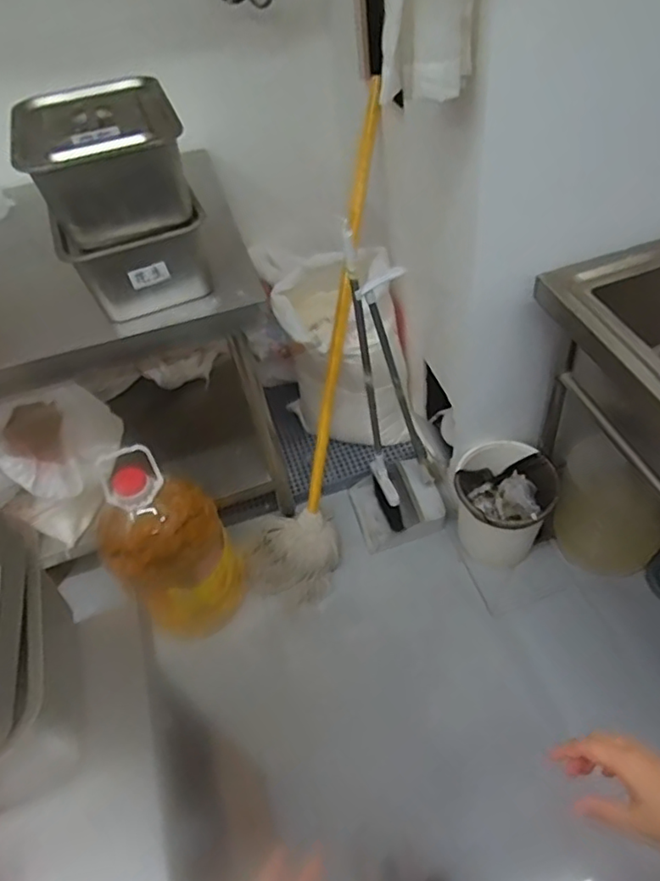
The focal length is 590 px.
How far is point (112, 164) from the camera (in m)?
0.95
